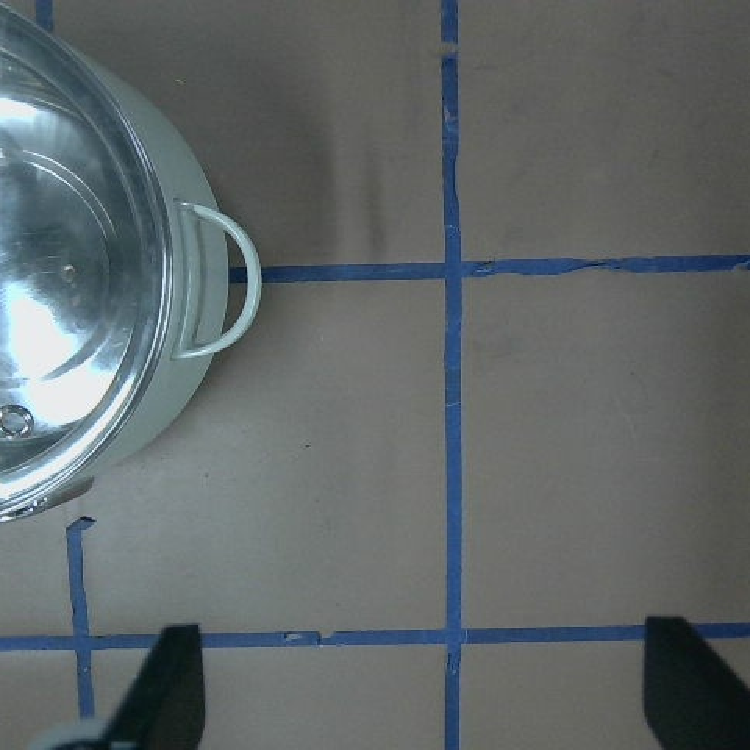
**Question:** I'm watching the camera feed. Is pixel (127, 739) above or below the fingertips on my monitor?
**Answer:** Below

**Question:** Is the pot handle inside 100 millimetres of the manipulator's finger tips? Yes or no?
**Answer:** No

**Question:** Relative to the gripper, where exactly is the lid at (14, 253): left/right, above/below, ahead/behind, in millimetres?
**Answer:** 211 millimetres to the left; 98 millimetres up; 264 millimetres forward

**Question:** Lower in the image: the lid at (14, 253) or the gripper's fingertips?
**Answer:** The gripper's fingertips

